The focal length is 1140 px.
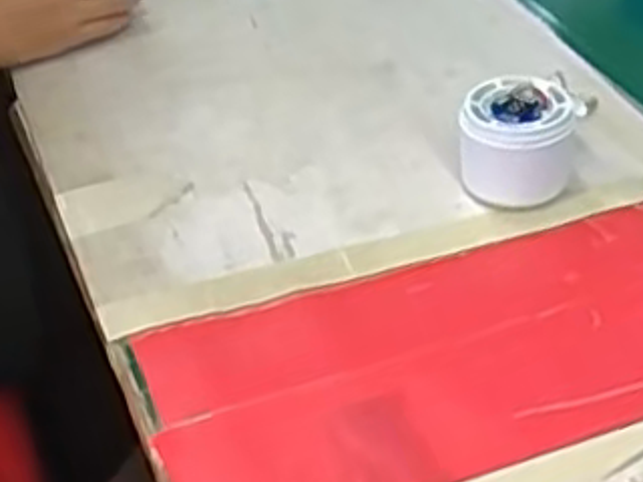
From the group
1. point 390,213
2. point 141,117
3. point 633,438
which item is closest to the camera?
point 633,438

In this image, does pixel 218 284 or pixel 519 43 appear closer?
pixel 218 284

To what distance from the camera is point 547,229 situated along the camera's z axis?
604mm

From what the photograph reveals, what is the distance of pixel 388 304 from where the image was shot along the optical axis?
1.856 feet

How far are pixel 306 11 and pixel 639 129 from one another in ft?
0.825

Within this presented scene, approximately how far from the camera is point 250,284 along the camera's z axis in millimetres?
581

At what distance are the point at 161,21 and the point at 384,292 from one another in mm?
313

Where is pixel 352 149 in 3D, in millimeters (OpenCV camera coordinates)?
(18, -53, 666)

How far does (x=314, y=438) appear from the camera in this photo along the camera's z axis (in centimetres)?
49.4

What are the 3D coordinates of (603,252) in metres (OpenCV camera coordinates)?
(0.143, 0.006, 0.590)

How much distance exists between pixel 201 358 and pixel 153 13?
0.339 metres

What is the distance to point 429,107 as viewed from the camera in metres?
0.695

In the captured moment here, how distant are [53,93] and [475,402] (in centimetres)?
37.3

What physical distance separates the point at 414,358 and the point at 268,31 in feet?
1.090

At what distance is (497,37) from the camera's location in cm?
75.9

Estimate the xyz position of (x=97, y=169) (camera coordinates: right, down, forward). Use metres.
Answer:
(-0.131, -0.042, 0.659)

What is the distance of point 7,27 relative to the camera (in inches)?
29.47

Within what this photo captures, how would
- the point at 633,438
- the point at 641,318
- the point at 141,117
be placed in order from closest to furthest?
the point at 633,438 < the point at 641,318 < the point at 141,117

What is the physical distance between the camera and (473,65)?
72.9 cm

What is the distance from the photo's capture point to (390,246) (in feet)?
1.974

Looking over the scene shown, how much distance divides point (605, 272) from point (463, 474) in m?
0.149

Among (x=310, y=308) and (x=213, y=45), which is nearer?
(x=310, y=308)

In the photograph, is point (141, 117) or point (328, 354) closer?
point (328, 354)
